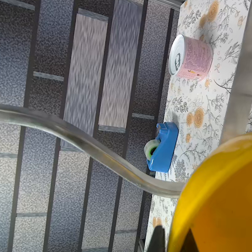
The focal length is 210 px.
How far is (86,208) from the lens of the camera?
669mm

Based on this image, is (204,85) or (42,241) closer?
(204,85)

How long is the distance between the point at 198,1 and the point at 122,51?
0.821 ft

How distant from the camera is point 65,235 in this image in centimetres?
67.0

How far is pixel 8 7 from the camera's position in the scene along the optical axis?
22.34 inches

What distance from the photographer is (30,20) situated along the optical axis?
0.578 metres

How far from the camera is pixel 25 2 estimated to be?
1.871 feet

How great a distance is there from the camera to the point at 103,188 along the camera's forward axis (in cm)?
66.8

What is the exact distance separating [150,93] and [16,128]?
0.371 meters

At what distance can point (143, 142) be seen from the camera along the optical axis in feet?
2.195

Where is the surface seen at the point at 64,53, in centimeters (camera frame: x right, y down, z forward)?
(-15.6, -18.3, 60.0)

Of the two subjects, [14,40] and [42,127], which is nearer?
[42,127]

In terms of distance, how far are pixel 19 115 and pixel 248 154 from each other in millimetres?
172

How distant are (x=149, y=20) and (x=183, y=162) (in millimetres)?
416

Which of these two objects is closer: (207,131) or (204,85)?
(207,131)

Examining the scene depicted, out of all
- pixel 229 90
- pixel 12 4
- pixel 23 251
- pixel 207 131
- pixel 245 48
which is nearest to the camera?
pixel 245 48

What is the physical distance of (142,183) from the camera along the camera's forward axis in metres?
0.209

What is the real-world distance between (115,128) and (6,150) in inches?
10.83

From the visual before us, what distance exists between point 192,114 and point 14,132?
463 millimetres

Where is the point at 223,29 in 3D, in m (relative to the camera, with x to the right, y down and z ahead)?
(0.175, -0.163, 0.339)

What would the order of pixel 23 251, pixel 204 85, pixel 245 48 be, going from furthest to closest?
pixel 23 251
pixel 204 85
pixel 245 48

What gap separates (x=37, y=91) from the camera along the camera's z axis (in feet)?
1.982

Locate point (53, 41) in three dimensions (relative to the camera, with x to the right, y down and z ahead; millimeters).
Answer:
(-181, -210, 592)
